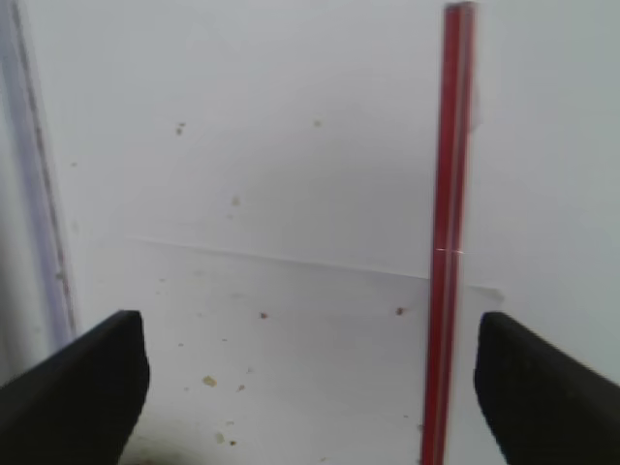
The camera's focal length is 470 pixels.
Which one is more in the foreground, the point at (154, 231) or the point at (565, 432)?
point at (565, 432)
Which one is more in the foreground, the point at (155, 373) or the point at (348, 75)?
point at (348, 75)
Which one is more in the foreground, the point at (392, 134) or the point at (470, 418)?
point at (392, 134)
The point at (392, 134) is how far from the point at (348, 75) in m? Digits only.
0.027
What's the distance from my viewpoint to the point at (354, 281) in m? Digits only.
0.196
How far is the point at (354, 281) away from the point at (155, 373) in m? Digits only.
0.101
